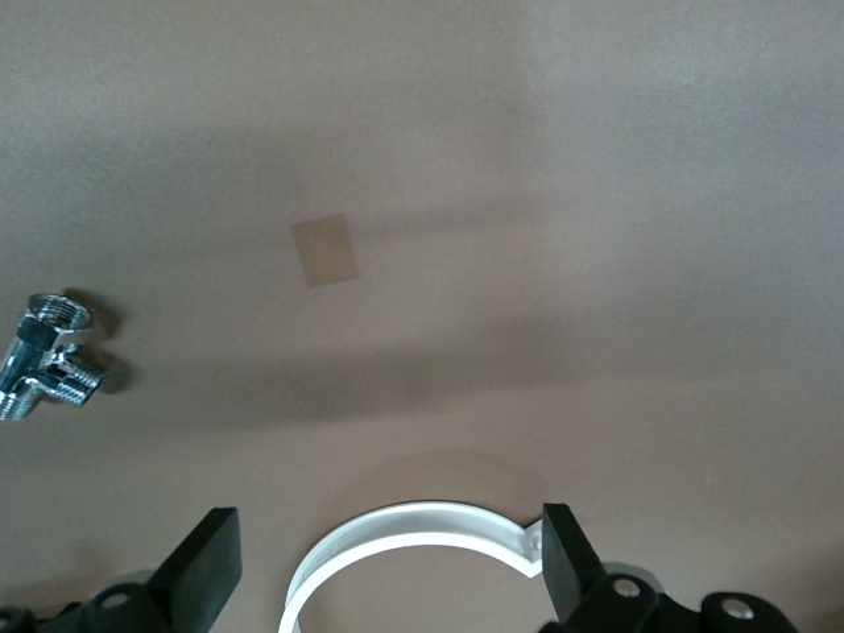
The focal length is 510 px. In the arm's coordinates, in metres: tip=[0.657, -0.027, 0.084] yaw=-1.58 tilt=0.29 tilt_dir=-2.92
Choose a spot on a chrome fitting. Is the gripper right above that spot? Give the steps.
Chrome fitting: at (52, 358)
Going straight down, the gripper lands at: (390, 377)
Gap right in the picture ≈ -0.145 m
Gap up in the picture ≈ 0.027 m
Picture right, in the arm's axes = (cos(yaw), sin(yaw)) = (cos(-1.58), sin(-1.58)) = (-0.009, -1.000)
Picture up, in the arm's axes = (-sin(yaw), cos(yaw)) = (1.000, -0.009)
Move = gap right × picture right + gap up × picture up = -0.145 × (-0.009, -1.000) + 0.027 × (1.000, -0.009) = (0.028, 0.145) m
Target = tip + move = (0.657, -0.027) + (0.028, 0.145) = (0.685, 0.118) m
Length of the move = √(0.028² + 0.145²) = 0.148 m
Lined up (within 0.02 m)? 0.148 ≥ 0.02, so no
